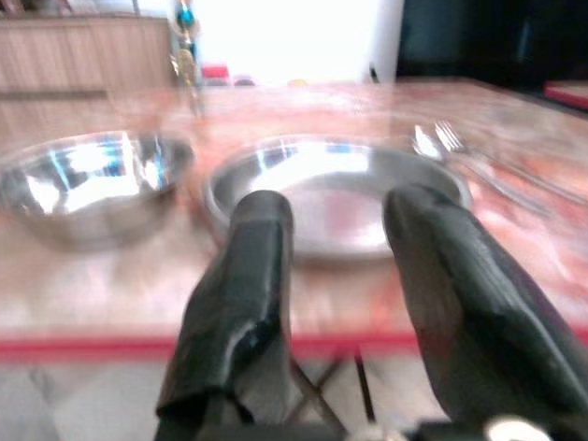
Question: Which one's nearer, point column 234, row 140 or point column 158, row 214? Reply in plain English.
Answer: Point column 158, row 214 is the nearer one.

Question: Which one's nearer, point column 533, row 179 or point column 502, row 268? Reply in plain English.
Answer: Point column 502, row 268 is the nearer one.

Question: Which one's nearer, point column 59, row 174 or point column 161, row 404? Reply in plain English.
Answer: Point column 161, row 404 is the nearer one.

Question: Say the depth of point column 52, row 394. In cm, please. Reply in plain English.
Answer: 99.0 centimeters from the camera.

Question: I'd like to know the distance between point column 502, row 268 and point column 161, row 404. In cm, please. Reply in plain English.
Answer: ~6.2 centimeters

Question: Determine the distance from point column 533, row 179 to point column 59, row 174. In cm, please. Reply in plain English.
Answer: That's roughly 42.1 centimeters.

